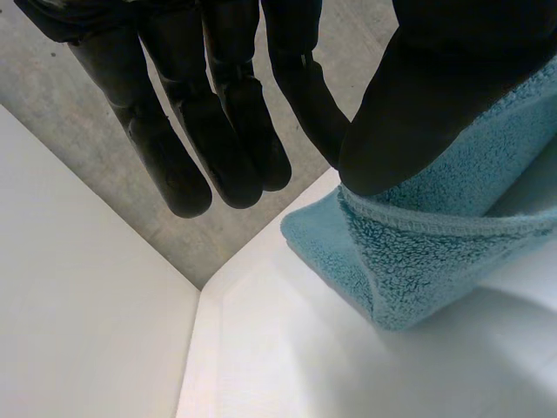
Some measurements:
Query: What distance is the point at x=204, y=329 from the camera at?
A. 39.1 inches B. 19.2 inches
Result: B
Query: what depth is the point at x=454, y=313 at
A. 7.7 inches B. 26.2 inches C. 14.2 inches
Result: A
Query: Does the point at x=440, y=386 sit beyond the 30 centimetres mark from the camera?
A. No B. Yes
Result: A
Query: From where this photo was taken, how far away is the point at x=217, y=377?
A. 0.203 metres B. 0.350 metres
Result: B
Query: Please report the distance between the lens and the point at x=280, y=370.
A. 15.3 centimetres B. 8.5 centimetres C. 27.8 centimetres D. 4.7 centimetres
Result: C
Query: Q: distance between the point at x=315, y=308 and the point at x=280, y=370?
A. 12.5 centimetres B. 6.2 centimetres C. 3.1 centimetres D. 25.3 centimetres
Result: B
